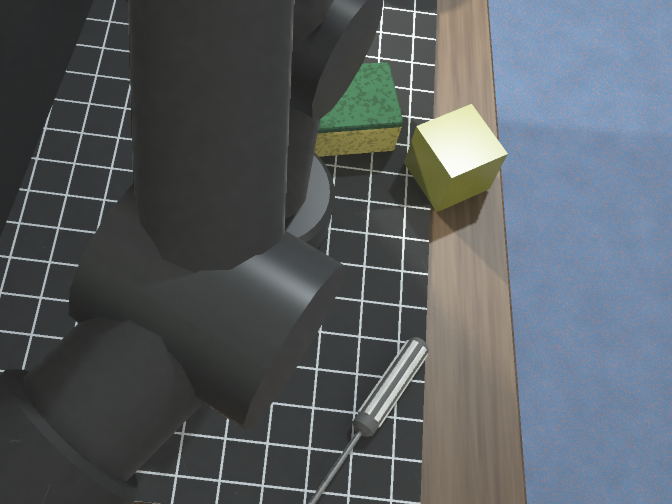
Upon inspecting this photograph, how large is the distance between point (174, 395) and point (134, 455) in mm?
26

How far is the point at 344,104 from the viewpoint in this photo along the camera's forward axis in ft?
2.201

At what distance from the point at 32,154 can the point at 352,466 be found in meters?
0.315

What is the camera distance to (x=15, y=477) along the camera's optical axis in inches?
12.28

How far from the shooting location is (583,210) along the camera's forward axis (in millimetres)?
1650

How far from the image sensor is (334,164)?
2.266 feet

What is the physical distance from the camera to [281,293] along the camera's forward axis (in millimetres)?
322

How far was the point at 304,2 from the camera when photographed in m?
0.419

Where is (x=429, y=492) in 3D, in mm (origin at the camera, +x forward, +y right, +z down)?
(588, 59, 151)

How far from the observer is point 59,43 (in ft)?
2.202

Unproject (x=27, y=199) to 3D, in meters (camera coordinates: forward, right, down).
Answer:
(0.646, -0.215, -0.037)

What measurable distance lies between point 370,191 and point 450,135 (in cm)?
7.1

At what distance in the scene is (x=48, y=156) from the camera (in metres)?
0.664

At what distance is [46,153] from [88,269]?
365mm

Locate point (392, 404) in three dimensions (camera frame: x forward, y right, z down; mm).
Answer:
(598, 36, 97)

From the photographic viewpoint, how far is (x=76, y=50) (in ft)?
2.331

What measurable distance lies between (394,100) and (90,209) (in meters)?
0.230
